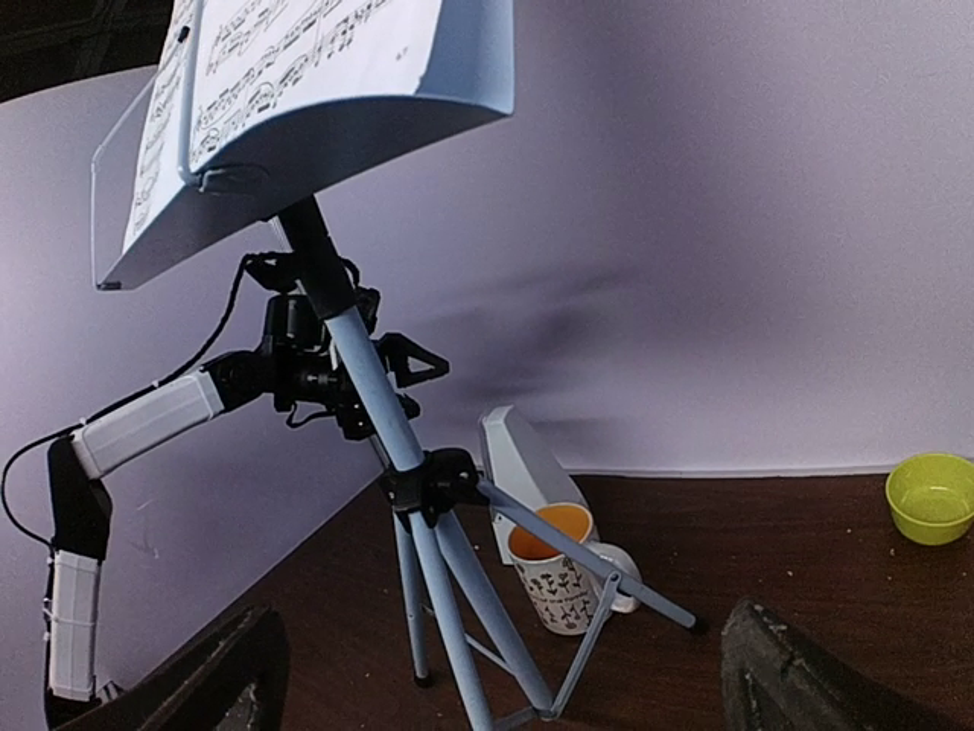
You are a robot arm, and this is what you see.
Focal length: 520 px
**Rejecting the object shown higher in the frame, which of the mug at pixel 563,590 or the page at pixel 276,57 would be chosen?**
the mug

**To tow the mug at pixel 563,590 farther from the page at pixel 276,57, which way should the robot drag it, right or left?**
right

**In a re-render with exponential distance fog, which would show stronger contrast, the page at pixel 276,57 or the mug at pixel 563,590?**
the page

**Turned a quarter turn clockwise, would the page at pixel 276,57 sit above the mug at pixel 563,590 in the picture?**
yes

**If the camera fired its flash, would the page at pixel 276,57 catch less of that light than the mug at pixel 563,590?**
no

